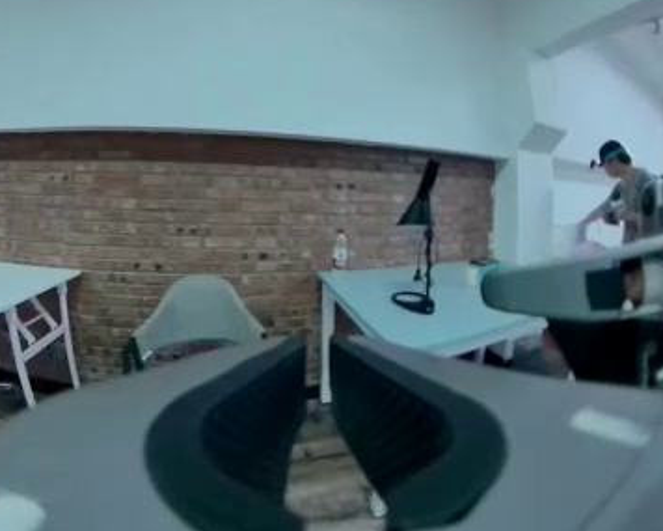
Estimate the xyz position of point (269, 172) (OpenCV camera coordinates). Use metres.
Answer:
(-0.302, -0.446, 1.279)

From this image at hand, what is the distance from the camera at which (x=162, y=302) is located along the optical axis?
1.03 m

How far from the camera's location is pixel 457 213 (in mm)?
1695

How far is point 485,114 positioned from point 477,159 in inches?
11.96

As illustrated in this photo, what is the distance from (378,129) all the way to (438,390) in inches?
54.98

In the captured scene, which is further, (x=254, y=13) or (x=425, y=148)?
(x=425, y=148)

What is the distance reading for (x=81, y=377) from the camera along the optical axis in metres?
1.19

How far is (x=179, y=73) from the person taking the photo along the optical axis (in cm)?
92.7

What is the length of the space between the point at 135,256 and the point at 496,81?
236.8 cm

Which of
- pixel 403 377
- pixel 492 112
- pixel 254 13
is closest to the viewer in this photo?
pixel 403 377

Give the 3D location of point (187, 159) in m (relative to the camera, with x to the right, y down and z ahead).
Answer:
(-0.678, -0.478, 1.145)

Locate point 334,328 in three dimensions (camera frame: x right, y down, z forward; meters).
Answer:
(0.017, 0.347, 1.557)

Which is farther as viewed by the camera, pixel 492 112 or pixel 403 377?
pixel 492 112

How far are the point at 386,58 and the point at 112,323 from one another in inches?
77.20

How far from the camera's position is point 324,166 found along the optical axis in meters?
1.36

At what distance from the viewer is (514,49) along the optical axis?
4.413 feet

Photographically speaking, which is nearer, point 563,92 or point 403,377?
point 403,377

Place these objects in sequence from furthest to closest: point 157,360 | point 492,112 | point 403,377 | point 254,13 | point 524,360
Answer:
point 524,360 > point 492,112 > point 157,360 > point 254,13 > point 403,377

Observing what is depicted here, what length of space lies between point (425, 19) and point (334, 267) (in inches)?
60.61

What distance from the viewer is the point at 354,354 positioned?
105mm

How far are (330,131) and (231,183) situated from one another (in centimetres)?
53.2

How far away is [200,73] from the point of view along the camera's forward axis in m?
0.95

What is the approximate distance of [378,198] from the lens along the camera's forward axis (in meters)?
1.49
